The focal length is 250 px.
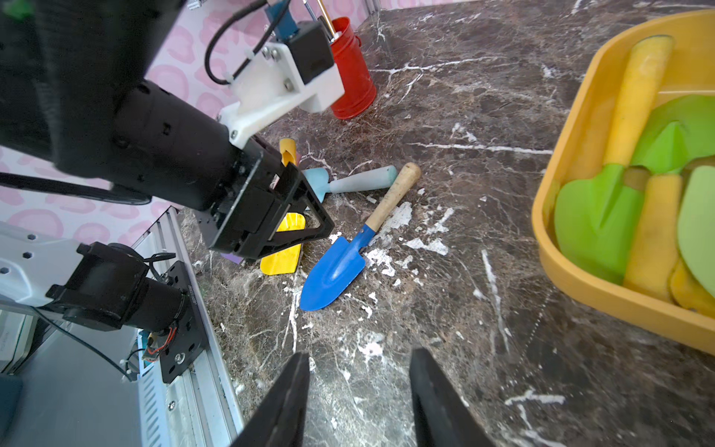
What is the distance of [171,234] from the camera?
546 mm

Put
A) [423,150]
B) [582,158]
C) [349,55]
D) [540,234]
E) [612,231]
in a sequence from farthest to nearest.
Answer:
[349,55]
[423,150]
[582,158]
[612,231]
[540,234]

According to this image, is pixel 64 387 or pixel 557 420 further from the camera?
pixel 64 387

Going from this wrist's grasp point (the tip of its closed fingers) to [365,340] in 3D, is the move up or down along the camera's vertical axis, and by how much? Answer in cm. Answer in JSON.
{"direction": "down", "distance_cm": 5.9}

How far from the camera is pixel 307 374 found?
0.306 feet

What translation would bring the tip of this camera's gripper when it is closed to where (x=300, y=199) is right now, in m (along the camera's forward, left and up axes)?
(0.082, 0.039, 0.067)

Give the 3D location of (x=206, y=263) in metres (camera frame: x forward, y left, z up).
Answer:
(0.438, 0.258, -0.065)

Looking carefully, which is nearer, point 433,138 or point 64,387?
point 433,138

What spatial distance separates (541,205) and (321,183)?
288mm

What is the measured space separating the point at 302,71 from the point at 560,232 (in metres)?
0.231

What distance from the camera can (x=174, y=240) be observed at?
525 millimetres

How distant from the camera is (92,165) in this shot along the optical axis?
0.372ft

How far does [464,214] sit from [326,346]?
0.201 meters

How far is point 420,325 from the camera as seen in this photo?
239mm

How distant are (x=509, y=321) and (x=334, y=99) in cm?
21.8

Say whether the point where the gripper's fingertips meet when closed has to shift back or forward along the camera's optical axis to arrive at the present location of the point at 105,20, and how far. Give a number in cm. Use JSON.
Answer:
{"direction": "back", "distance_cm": 2.1}

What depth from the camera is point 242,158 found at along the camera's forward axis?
158 mm

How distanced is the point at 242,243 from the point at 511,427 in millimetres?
224

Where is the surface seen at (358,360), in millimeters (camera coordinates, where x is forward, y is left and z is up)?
(247, -4, -126)

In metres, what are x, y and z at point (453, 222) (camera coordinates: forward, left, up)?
(0.276, -0.109, 0.002)

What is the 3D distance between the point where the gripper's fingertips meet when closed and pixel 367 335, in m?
0.170

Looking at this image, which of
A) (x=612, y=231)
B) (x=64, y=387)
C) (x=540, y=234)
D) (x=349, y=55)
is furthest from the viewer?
(x=64, y=387)

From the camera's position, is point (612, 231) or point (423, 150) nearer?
point (612, 231)

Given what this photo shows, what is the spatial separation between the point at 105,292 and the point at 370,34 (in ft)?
2.252

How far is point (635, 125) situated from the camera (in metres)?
0.199

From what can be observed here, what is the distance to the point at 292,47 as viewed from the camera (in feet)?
0.496

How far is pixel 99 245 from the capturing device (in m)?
0.301
